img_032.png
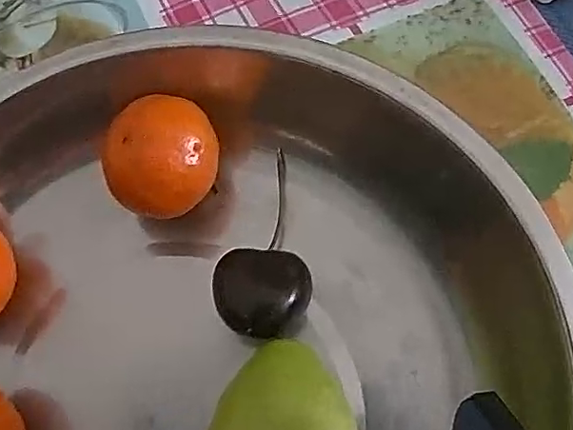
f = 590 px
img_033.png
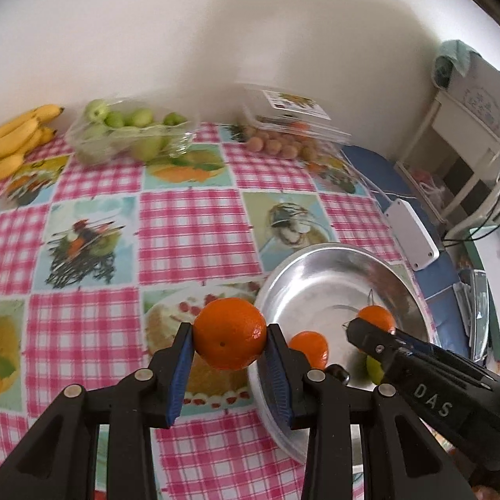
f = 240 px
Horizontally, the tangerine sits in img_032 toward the left.
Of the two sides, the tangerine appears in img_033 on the right.
